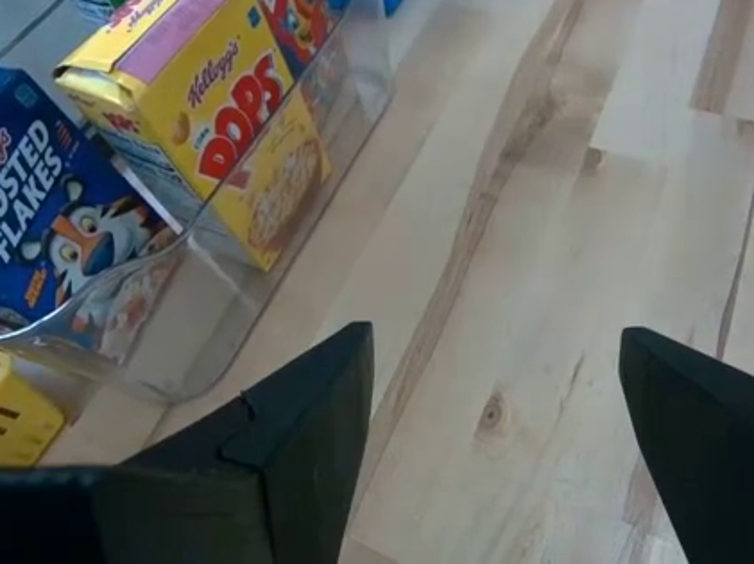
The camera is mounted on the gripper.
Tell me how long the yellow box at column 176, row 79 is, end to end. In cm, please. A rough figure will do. 12 cm
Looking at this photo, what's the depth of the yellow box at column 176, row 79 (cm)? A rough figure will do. 21 cm
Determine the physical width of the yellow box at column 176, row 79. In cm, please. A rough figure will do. 8 cm
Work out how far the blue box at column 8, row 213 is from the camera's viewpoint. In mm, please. 213 mm
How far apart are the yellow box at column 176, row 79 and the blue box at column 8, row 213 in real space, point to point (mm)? 82 mm
